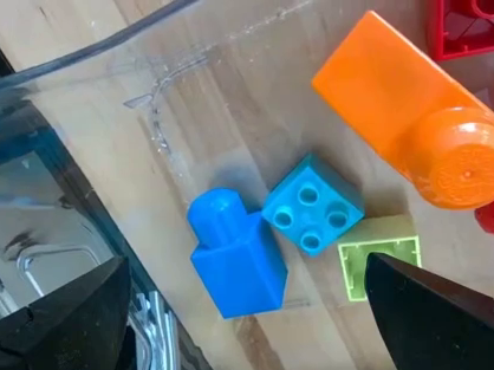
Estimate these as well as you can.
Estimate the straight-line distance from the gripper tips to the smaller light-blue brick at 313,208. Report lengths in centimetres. Roughly 6.6 cm
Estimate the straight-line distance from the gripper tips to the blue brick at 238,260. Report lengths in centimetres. Roughly 6.8 cm
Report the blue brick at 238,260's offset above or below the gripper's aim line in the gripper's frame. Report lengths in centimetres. 2.8 cm down
